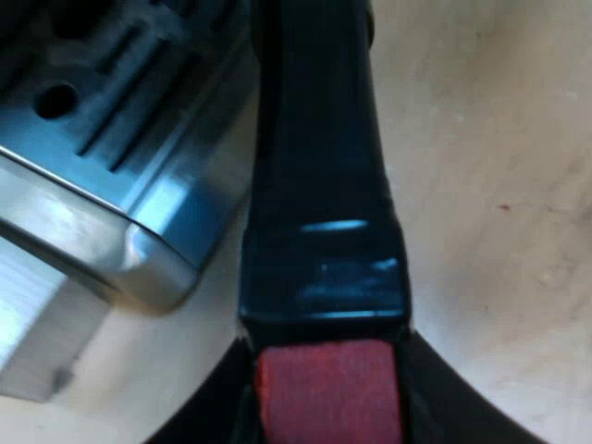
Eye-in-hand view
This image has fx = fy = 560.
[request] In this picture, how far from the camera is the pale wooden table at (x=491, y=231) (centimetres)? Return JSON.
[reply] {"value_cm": 27}
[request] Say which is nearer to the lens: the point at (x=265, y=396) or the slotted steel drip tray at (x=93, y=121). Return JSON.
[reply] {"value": "point at (x=265, y=396)"}
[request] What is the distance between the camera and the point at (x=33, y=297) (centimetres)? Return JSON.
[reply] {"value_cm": 22}
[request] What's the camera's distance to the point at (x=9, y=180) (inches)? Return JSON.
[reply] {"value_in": 9}
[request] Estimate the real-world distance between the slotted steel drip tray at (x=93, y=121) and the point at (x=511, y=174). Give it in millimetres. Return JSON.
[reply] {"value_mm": 199}
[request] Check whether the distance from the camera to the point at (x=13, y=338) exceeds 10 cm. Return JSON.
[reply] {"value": true}
